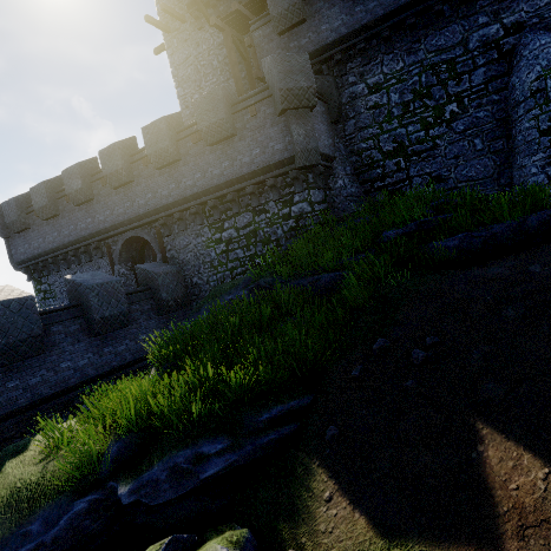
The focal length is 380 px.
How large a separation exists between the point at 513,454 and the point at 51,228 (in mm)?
23264

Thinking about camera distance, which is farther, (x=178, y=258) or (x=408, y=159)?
(x=178, y=258)

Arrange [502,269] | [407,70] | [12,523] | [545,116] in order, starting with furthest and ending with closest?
[407,70]
[545,116]
[502,269]
[12,523]

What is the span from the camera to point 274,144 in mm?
13791

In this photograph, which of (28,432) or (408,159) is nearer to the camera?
(28,432)

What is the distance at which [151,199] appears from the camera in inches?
684

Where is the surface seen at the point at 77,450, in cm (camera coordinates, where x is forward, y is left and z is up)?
(669, 327, -288)

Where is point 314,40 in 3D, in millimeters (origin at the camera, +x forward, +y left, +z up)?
(15164, -1647, 9785)

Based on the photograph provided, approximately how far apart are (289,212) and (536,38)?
32.6 ft

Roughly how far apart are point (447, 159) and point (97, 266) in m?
17.9

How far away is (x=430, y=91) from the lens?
13.7 meters

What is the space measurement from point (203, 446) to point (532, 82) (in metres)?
13.8

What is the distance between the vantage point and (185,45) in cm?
2129

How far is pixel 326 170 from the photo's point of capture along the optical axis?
14.8 metres

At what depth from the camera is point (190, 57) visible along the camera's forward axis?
21239 millimetres

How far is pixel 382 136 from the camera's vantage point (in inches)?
585

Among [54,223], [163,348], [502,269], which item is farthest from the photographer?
[54,223]

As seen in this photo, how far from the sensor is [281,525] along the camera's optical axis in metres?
5.31

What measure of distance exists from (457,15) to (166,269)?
14.8 m

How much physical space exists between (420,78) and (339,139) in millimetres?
3836

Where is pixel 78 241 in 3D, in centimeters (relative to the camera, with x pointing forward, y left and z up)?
(2057, 1026, 188)

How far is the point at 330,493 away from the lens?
5.29m
